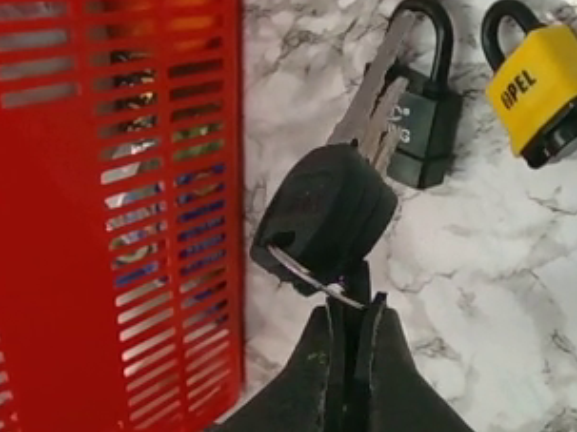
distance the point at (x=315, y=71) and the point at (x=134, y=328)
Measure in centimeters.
22.1
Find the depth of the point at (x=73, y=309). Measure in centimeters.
49.0
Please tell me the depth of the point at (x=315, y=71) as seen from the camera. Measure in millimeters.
448
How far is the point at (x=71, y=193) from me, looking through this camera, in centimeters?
45.5
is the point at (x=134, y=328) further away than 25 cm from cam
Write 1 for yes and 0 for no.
1
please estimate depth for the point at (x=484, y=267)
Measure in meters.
0.380
